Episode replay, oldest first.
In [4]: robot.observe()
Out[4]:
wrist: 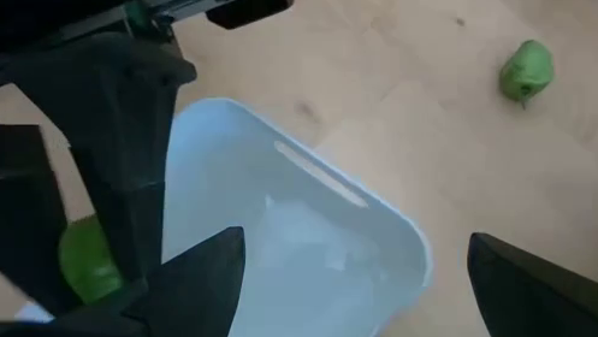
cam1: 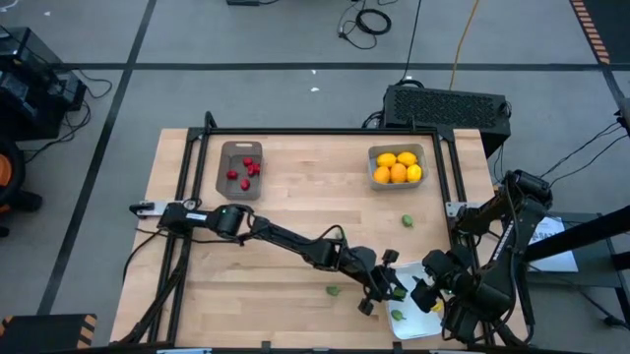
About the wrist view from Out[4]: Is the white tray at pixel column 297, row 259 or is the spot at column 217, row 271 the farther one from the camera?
The white tray at pixel column 297, row 259.

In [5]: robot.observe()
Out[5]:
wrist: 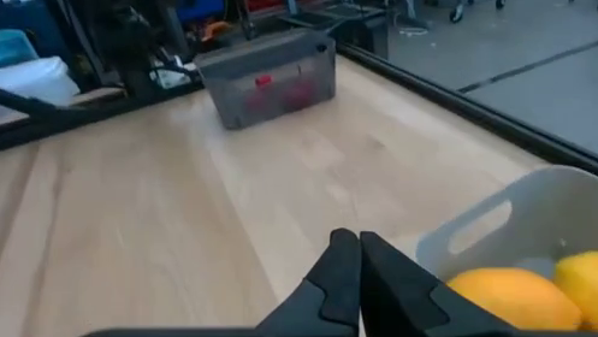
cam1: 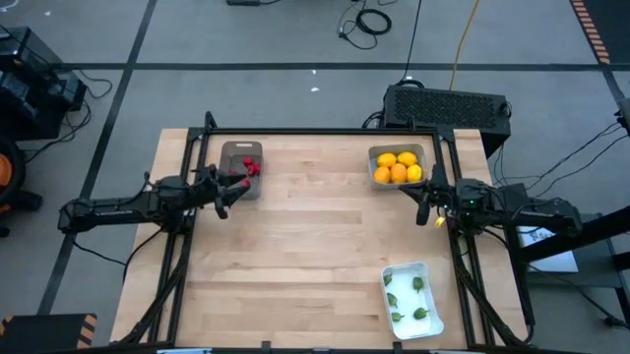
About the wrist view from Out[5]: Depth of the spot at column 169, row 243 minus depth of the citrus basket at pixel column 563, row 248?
Approx. 12.2 centimeters.

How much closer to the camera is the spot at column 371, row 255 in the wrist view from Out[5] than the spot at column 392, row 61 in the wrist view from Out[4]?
19.1 centimeters.

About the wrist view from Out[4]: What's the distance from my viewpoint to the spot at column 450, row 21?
Approx. 28.2 centimeters.

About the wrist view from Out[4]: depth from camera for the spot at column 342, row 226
Approx. 24.9 centimeters.

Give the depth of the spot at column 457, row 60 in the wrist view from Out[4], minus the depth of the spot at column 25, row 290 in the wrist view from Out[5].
-9.3 centimeters.

